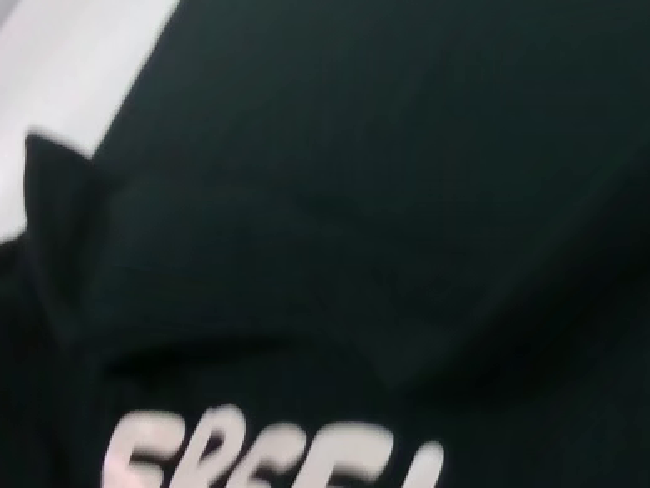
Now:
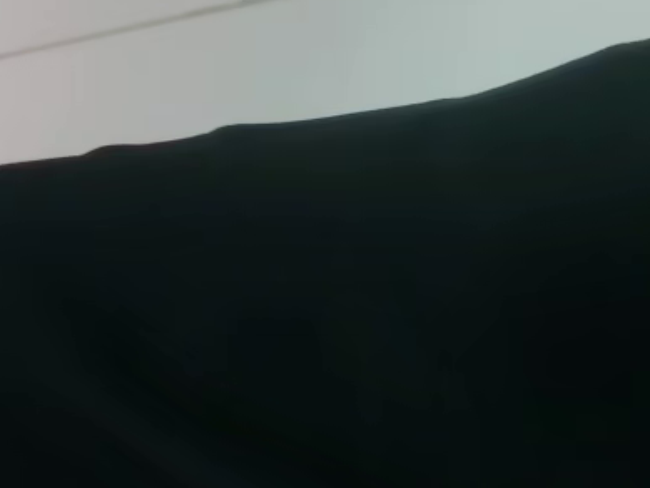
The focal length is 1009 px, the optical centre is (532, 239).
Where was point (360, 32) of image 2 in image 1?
out of view
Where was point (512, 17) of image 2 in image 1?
out of view
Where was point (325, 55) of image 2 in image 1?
out of view
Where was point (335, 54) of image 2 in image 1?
out of view
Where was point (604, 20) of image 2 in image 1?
out of view
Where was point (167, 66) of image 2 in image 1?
out of view
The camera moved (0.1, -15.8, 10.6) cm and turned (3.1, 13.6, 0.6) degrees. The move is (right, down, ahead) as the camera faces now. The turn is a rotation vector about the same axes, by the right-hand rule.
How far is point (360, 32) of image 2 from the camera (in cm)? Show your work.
Match in image 1: out of view, so can't triangulate
Depth by eye: about 41.3 cm
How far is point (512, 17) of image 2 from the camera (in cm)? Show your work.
Match in image 1: out of view, so can't triangulate
Depth by eye: about 37.8 cm
